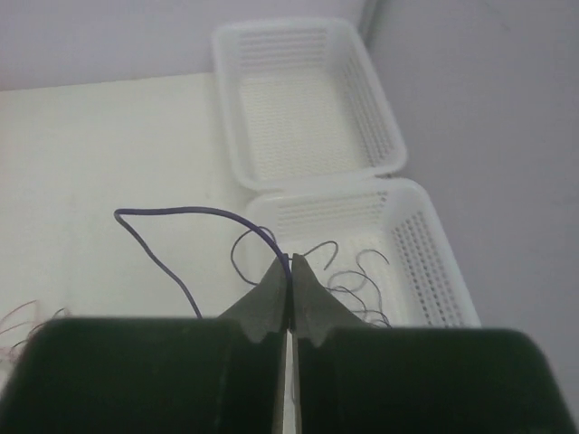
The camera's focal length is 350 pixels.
### how far away is point 564,243 from the camera in this shot
14.2in

### Need depth of point 307,225 from the camera.
21.9in

### Of point 451,158 and point 160,42, which is a longer way from the camera?
Point 160,42

